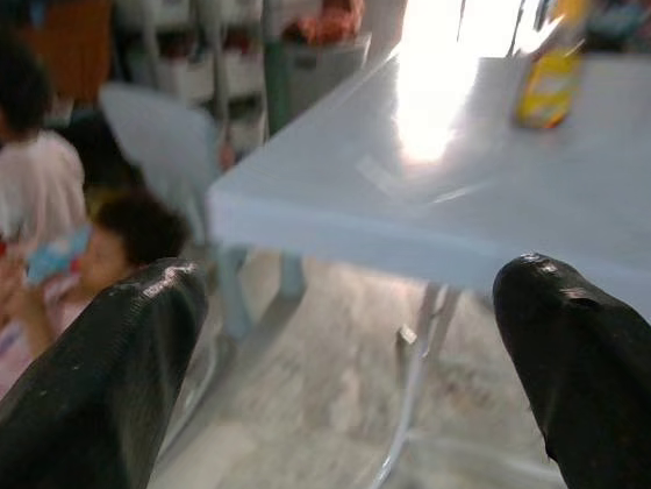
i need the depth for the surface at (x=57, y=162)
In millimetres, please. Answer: 1085 mm.
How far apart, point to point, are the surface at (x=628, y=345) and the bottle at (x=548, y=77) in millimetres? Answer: 548 mm.
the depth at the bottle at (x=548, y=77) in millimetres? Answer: 534 mm.
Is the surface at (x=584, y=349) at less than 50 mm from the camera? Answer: No.
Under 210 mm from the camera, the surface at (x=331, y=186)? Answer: No.
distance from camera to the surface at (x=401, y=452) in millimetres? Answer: 976 mm.
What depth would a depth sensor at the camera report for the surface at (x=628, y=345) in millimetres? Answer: 66 mm.
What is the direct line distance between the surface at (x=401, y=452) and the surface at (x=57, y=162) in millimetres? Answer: 999 mm.
